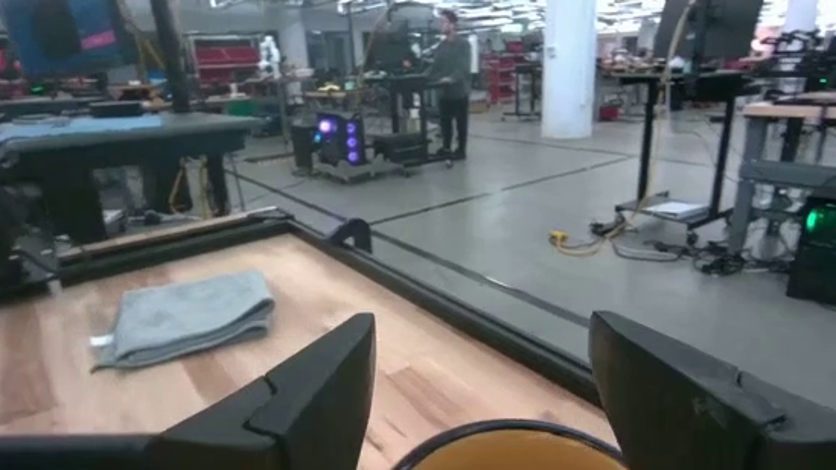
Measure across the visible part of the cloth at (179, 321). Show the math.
Real size ≈ 16.6 cm
Endpoints: (107, 333), (271, 306)
Size in the image = √((271 − 107)² + (333 − 306)²) = 166 px
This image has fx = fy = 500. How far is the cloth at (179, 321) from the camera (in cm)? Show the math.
Distance = focal length × real size ÷ size in the image = 500 × 16.6 ÷ 166 = 50.0 cm
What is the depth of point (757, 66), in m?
2.68
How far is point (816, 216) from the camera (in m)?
2.17
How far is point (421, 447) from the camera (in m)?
0.21
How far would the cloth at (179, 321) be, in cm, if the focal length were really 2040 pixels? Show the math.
Distance = focal length × real size ÷ size in the image = 2040 × 16.6 ÷ 166 = 204.0 cm
